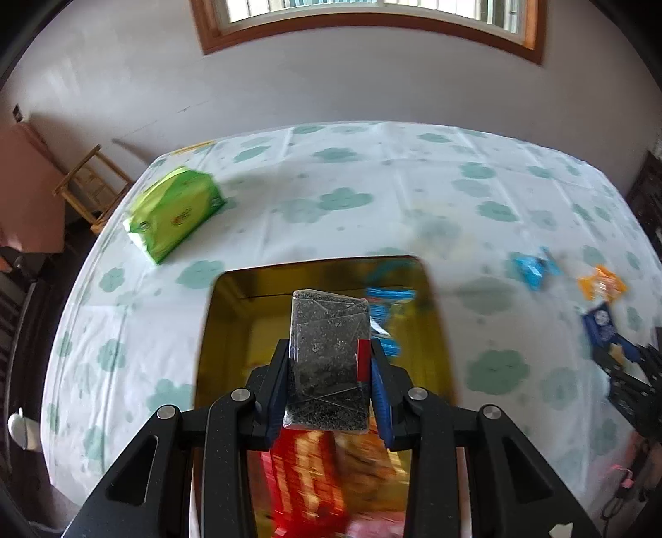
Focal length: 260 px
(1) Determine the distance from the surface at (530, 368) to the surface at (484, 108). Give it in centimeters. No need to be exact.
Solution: About 123cm.
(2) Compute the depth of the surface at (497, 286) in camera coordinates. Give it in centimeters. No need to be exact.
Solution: Depth: 22cm.
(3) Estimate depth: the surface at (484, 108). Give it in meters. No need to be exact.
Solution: 0.83m from the camera.
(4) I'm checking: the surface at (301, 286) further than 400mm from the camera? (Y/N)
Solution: N
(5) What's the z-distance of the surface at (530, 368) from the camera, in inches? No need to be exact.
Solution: It's 7in away.
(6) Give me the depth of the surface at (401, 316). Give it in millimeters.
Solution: That's 218mm.
